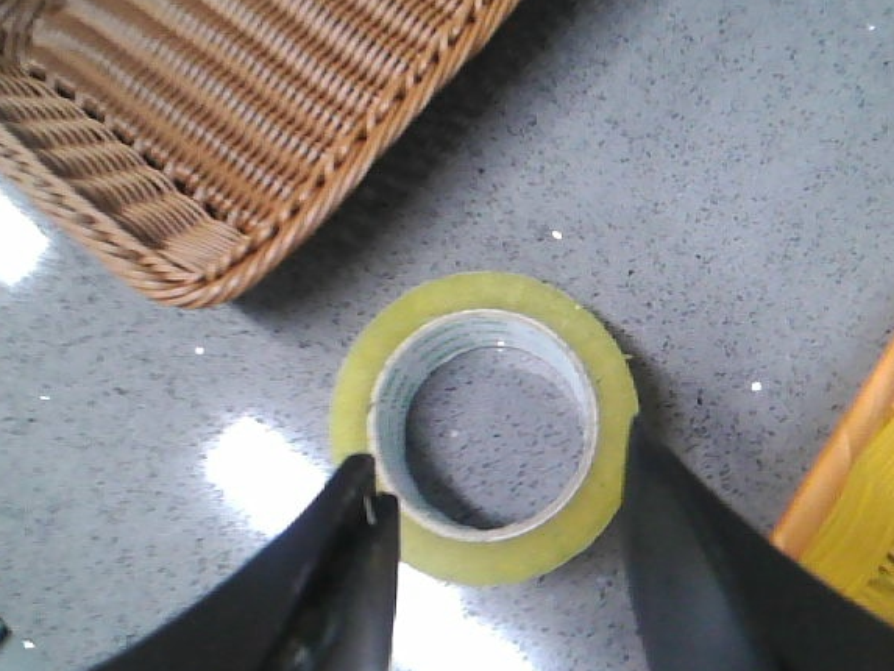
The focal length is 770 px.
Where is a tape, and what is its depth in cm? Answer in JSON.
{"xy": [454, 315], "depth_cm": 28.4}
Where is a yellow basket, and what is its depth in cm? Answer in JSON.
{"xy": [877, 521], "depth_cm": 26.5}
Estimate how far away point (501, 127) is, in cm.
35.7
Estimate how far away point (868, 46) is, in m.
0.351
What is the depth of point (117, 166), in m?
0.333
